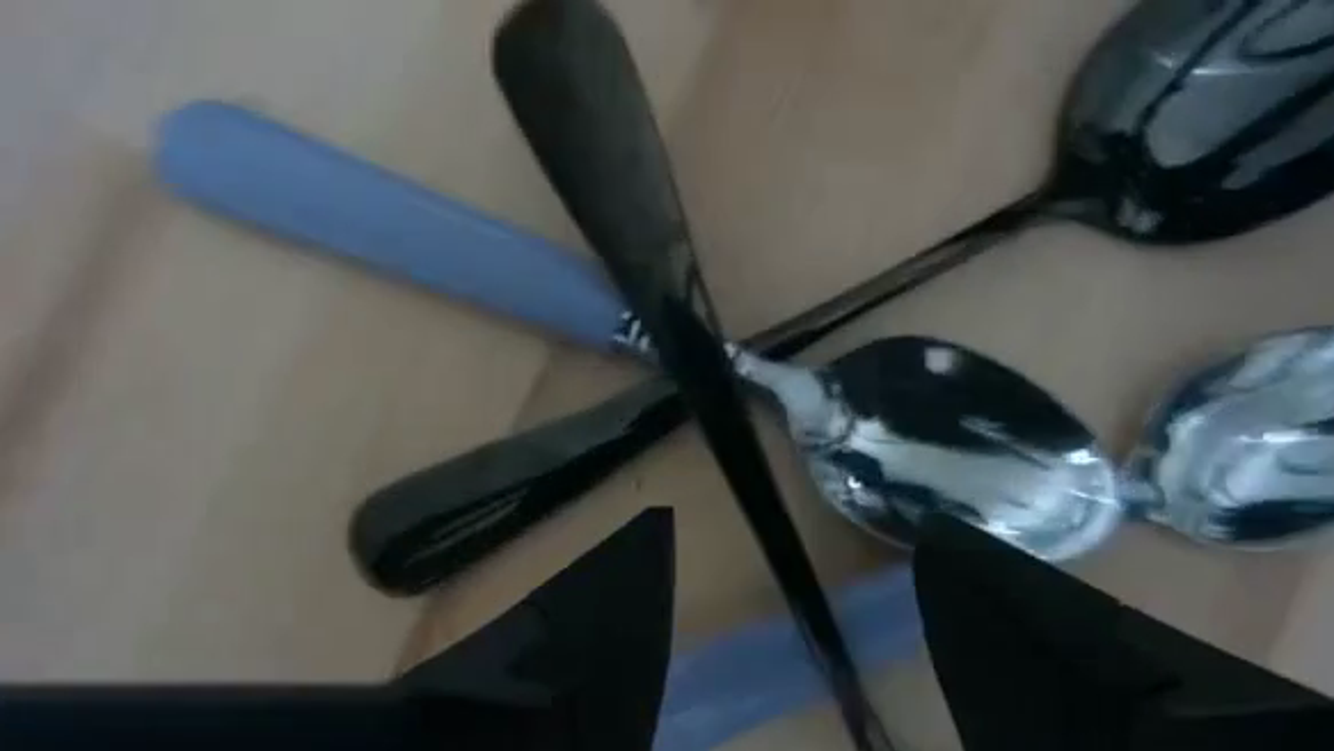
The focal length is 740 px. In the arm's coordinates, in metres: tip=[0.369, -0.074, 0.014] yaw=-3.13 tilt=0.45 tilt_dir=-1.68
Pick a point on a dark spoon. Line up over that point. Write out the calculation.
Dark spoon: pixel (1243, 101)
Going straight down, the gripper lands at: (795, 543)
Gap right in the picture ~ 0.071 m
Gap up in the picture ~ 0.070 m
Picture right, in the arm's axes = (cos(yaw), sin(yaw)) = (cos(-3.13), sin(-3.13)) = (-1.000, -0.012)
Picture up, in the arm's axes = (-sin(yaw), cos(yaw)) = (0.012, -1.000)
Move = gap right * picture right + gap up * picture up = 0.071 * (-1.000, -0.012) + 0.070 * (0.012, -1.000) = (-0.070, -0.071) m
Goal = tip + move = (0.369, -0.074) + (-0.070, -0.071) = (0.299, -0.145) m
Length of the move = sqrt((-0.070)**2 + (-0.071)**2) = 0.100 m
Lined up to begin with (within 0.02 m)? 0.100 >= 0.02, so no
